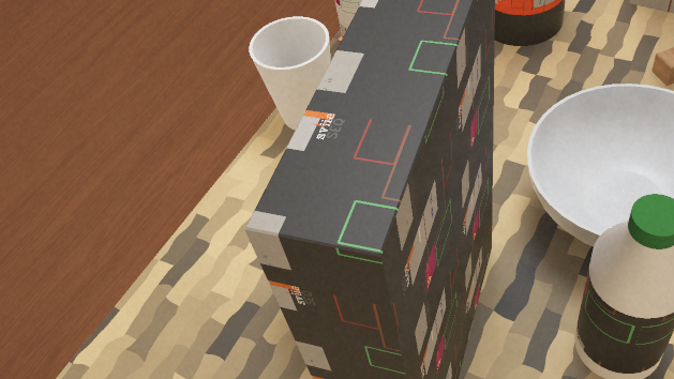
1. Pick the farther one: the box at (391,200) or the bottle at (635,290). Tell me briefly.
The more distant is the bottle.
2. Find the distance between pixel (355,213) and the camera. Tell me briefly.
The camera is 26.6 centimetres from pixel (355,213).
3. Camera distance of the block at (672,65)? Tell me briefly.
That's 64.7 centimetres.
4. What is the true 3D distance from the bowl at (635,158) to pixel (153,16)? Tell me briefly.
Just about 204.0 centimetres.
